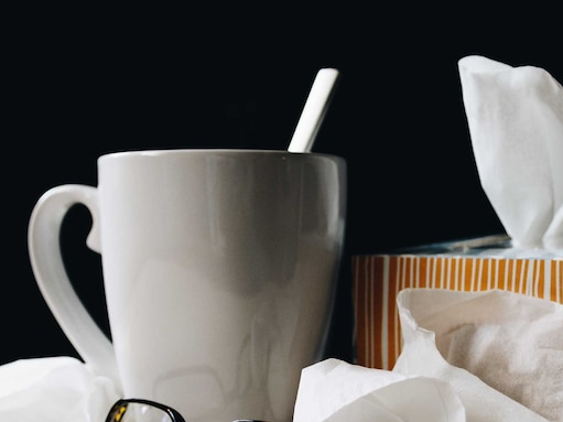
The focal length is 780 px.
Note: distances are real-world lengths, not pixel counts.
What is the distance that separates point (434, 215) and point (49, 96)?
0.39 meters

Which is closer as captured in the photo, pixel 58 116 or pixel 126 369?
pixel 126 369

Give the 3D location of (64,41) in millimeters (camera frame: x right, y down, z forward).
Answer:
(-210, -164, 753)

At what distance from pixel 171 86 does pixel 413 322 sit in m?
0.38

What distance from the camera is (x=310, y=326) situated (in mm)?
525

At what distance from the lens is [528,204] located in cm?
52

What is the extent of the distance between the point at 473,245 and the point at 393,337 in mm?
110

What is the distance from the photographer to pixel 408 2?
2.27 feet

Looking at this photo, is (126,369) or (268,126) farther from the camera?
(268,126)

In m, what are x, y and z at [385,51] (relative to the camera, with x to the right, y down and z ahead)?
(0.09, -0.14, 0.70)

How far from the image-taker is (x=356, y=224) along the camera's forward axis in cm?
73

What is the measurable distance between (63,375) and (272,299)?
187 millimetres

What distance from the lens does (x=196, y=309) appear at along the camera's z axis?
0.49 m

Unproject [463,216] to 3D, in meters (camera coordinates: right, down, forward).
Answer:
(0.16, 0.01, 0.71)

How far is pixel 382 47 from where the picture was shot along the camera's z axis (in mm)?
702

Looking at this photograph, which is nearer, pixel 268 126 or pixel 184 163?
pixel 184 163

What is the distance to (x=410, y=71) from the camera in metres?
0.70

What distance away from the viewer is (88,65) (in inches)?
29.6

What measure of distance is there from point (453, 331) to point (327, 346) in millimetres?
108

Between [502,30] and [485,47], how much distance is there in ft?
0.07

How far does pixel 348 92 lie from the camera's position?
0.71m
